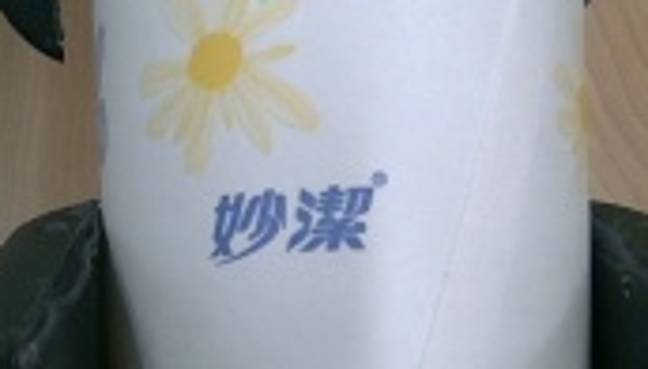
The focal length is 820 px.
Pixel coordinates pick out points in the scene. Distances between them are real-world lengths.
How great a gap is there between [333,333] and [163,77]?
0.101 feet

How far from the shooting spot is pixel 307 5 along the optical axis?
78 millimetres

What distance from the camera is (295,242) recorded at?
0.254 ft

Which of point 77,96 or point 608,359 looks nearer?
point 608,359

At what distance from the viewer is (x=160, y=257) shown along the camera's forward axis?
0.082 m

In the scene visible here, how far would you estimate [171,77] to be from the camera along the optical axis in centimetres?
8.2

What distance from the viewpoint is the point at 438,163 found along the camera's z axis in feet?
0.257

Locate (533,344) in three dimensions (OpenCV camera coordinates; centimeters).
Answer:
(2.0, 1.6, 8.2)

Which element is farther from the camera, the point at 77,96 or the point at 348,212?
the point at 77,96

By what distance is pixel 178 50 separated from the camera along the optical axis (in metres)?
0.081

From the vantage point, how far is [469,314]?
79mm

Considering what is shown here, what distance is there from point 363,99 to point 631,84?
0.721 ft

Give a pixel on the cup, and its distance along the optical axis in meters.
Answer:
(344, 144), 0.078 meters

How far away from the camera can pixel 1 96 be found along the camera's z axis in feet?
0.871

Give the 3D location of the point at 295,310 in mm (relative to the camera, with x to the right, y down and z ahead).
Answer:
(-3, 12, 77)

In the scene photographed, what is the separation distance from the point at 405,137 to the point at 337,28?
0.040ft

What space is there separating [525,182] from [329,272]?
2.1cm
